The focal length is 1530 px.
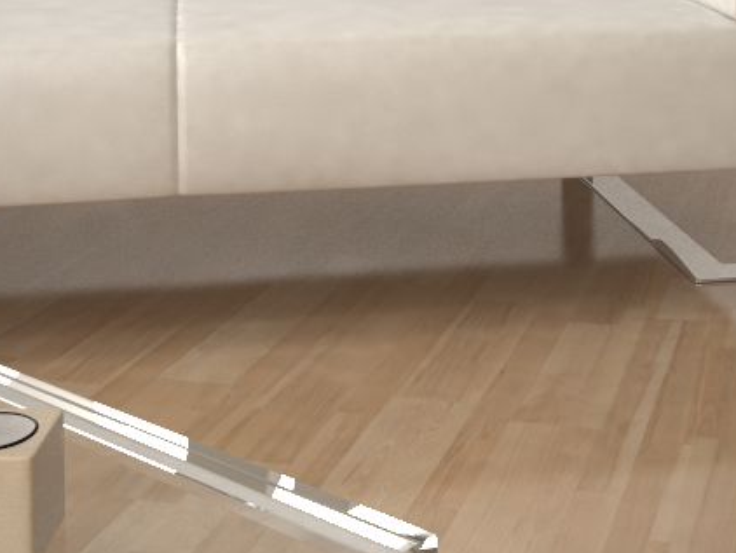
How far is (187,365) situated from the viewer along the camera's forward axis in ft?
6.19

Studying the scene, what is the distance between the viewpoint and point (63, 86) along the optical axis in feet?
5.92

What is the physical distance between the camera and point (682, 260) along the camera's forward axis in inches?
87.0

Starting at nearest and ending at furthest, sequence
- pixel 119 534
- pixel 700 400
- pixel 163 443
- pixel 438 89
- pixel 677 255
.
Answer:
pixel 119 534, pixel 163 443, pixel 700 400, pixel 438 89, pixel 677 255

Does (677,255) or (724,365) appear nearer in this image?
(724,365)

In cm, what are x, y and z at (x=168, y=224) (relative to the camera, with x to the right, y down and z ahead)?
(-31, -8, 248)

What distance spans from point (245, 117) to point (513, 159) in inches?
13.1

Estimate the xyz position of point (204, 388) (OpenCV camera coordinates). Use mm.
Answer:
(-181, 118, 1818)

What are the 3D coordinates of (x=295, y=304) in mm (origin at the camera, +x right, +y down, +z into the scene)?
(-94, 33, 2090)

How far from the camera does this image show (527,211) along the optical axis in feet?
8.21

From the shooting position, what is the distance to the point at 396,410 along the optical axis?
1738mm

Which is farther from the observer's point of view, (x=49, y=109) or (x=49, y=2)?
(x=49, y=2)

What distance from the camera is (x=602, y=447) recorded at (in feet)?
5.35

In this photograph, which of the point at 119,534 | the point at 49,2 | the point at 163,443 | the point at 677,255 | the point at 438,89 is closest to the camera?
the point at 119,534

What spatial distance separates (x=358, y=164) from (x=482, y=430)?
37cm

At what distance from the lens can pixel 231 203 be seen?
2596 mm

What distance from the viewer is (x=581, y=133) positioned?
6.21 feet

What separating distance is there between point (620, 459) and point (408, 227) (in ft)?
2.90

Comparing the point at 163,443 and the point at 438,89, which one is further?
the point at 438,89

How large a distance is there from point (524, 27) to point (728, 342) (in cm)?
45

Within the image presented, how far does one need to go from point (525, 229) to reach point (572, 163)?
50cm

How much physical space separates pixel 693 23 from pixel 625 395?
47 cm

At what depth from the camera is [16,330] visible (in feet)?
6.64
